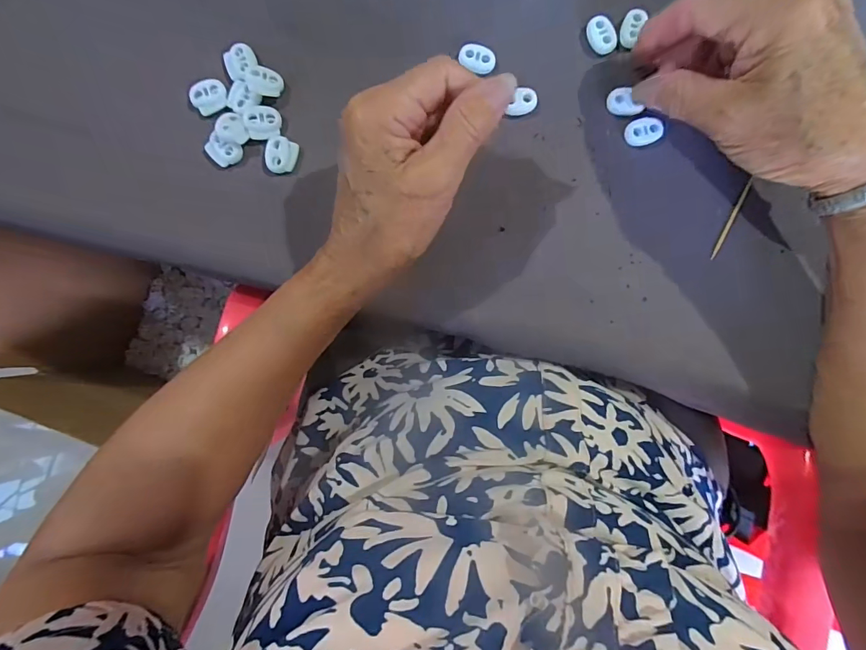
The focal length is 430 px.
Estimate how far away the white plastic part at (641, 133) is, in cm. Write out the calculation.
Edge pixels: (624, 131), (664, 131)
Real size ≈ 2.5 cm
Size in pixels = 664 − 624 = 40 px
Depth = focal length × real size / size in pixels = 430 × 2.5 / 40 = 26.9 cm
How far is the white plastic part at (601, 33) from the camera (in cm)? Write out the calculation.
Edge pixels: (601, 15), (601, 56)
Real size ≈ 2.5 cm
Size in pixels = 56 − 15 = 41 px
Depth = focal length × real size / size in pixels = 430 × 2.5 / 41 = 26.2 cm
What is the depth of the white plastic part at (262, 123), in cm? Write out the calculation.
Edge pixels: (243, 121), (282, 121)
Real size ≈ 2.4 cm
Size in pixels = 282 − 243 = 39 px
Depth = focal length × real size / size in pixels = 430 × 2.4 / 39 = 26.5 cm
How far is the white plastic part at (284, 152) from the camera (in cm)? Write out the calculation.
Edge pixels: (281, 135), (281, 174)
Real size ≈ 2.4 cm
Size in pixels = 174 − 135 = 39 px
Depth = focal length × real size / size in pixels = 430 × 2.4 / 39 = 26.5 cm
